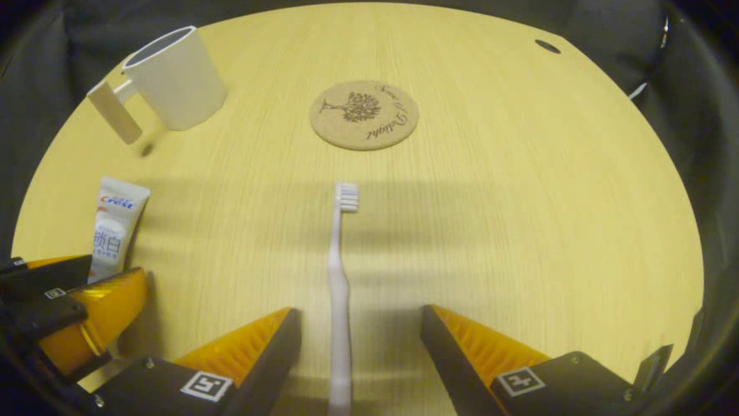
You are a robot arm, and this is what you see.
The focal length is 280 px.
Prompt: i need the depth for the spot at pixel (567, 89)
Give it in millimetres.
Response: 260 mm.

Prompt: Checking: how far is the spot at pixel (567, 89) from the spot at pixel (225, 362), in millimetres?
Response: 443 mm.

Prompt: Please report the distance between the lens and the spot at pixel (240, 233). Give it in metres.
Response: 0.178 m.

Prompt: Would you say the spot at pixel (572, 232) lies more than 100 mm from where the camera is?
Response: Yes.

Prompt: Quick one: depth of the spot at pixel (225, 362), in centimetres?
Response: 8.2 cm.

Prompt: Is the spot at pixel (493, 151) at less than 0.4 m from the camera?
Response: Yes.

